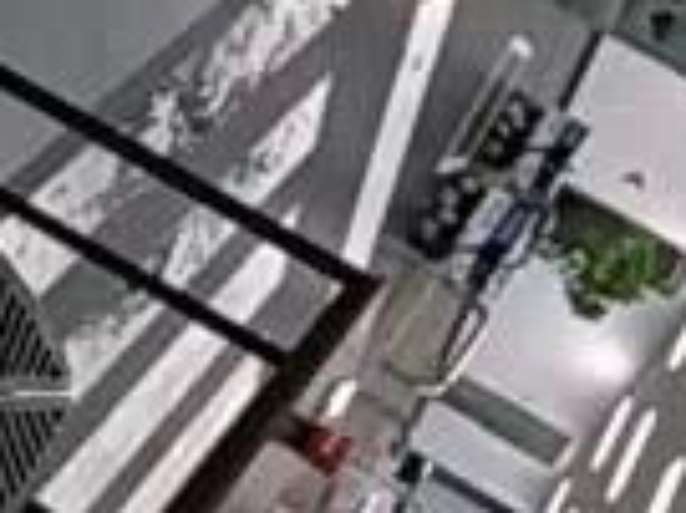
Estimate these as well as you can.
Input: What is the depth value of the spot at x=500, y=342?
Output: 392.5 in.
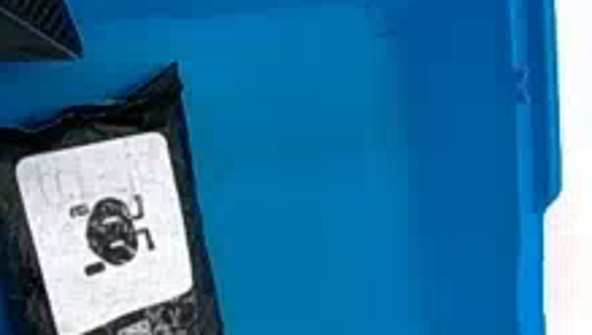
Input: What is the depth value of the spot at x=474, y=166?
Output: 10.2 in.
